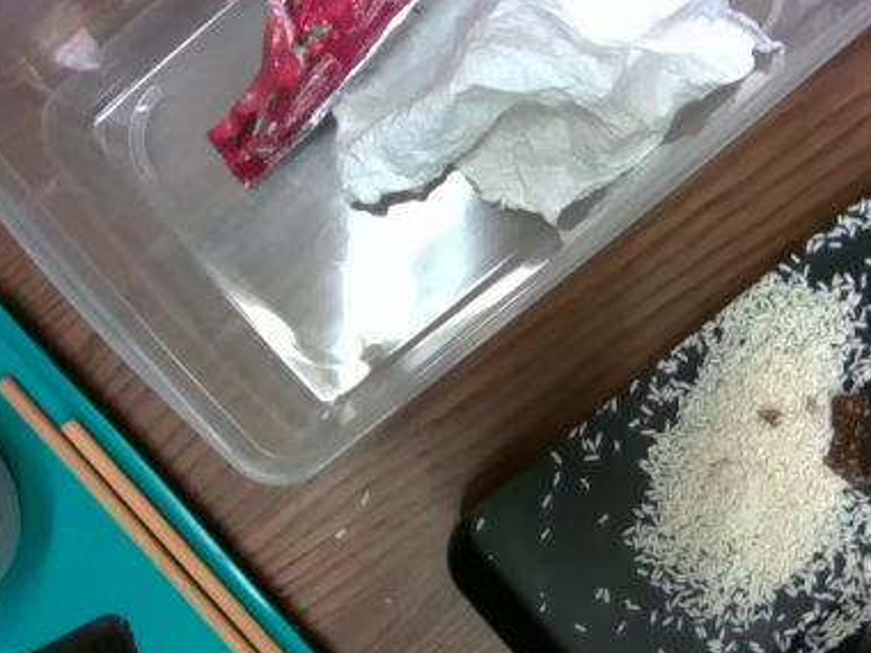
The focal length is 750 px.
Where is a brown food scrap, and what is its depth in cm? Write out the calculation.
Position in the image: (862, 452)
Edge pixels: (860, 487), (870, 398)
Span in pixels = sqrt((870 - 860)^2 + (487 - 398)^2) = 90 px
True span: about 4.2 cm
Distance = focal length * true span / span in pixels = 750 * 4.2 / 90 = 35.0 cm
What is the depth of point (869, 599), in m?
0.361
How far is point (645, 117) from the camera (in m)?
0.285
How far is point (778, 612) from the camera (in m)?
0.358
